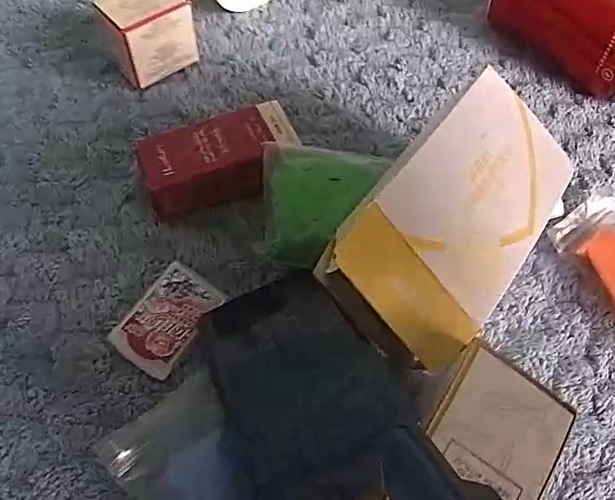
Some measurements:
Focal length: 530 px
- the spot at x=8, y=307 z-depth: 7.8 inches
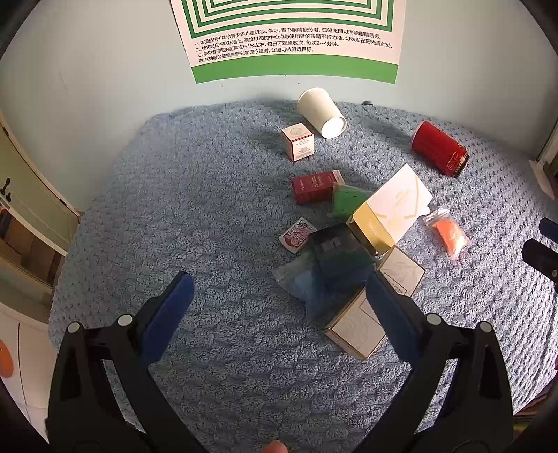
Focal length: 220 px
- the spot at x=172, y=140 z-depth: 16.4 inches
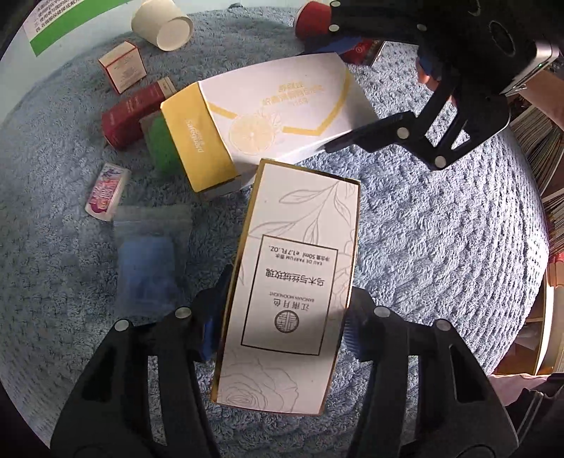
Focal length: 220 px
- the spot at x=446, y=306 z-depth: 5.8 inches
